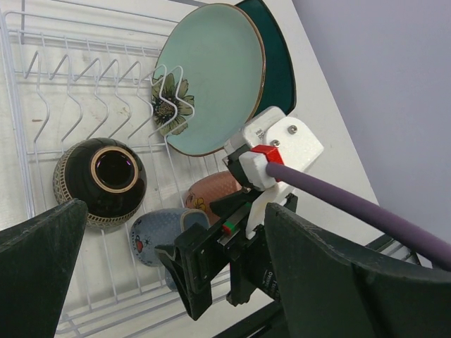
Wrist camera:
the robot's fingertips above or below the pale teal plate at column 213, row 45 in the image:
Below
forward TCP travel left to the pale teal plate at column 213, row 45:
300 mm
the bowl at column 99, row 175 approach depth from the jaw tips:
119 mm
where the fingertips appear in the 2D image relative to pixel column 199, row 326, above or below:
Above
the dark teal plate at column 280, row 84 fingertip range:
279 mm
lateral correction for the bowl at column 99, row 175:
Left
